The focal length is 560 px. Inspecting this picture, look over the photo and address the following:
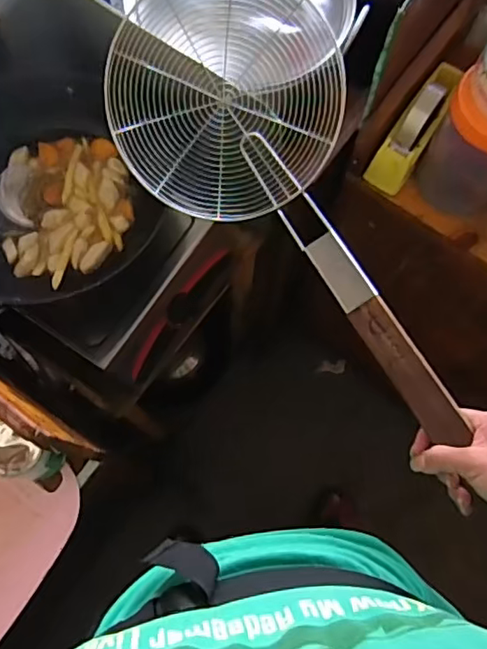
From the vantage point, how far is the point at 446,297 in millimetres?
952

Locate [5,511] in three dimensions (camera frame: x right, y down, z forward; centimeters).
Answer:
(-32.9, 25.9, 76.1)

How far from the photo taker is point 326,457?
150.2 cm

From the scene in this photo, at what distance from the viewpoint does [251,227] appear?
97.7cm

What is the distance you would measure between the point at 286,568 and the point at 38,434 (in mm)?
276

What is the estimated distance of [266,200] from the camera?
1.950 feet

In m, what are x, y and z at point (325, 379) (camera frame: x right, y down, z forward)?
(0.222, 0.153, 1.528)

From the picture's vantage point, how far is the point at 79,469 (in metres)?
0.775

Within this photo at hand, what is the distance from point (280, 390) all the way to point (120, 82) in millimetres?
1081

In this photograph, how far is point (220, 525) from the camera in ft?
4.762

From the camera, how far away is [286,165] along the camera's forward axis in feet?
1.952

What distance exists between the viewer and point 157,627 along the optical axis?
32.9 centimetres

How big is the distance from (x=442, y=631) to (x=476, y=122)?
1.868 feet

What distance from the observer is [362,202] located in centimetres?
91.1

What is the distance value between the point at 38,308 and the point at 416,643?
0.666 metres

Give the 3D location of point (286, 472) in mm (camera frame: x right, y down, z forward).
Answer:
(116, 403, 1506)

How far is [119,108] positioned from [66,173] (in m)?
0.261
